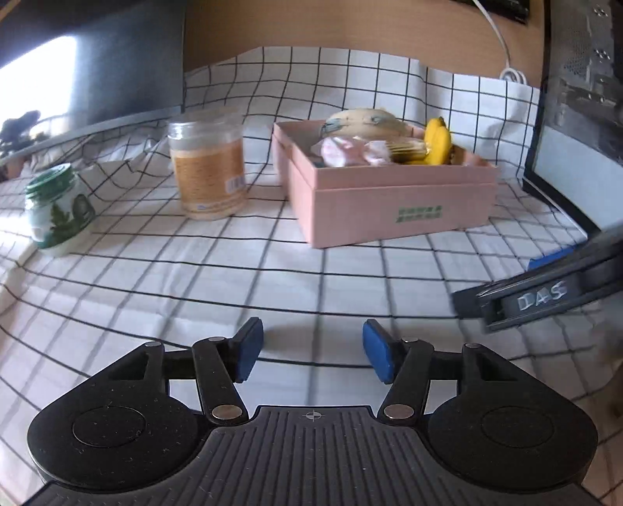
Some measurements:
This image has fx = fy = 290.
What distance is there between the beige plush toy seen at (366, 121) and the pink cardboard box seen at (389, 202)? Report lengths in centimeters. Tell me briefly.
Around 11.0 centimeters.
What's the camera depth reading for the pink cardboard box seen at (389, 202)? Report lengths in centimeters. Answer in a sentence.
That's 22.1 centimeters.
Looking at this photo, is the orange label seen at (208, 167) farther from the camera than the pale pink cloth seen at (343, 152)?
yes
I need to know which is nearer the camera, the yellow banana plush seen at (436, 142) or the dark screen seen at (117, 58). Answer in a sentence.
I'd say the yellow banana plush.
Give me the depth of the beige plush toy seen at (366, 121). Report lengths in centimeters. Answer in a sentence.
The depth is 27.2 centimeters.
